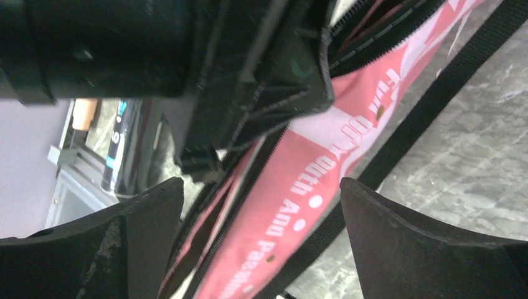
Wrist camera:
<question>Check the distance from my fingertips to the long dark tube at (125, 182).
A: 714 millimeters
B: 333 millimeters
C: 73 millimeters
D: 156 millimeters</question>
<answer>B</answer>
<question>what is distance of the bag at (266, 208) to the camera
A: 431 millimeters
B: 2032 millimeters
C: 198 millimeters
D: 936 millimeters</question>
<answer>C</answer>
<question>Current distance from fingertips to the black strap?
A: 80 millimeters
B: 546 millimeters
C: 152 millimeters
D: 288 millimeters</question>
<answer>D</answer>
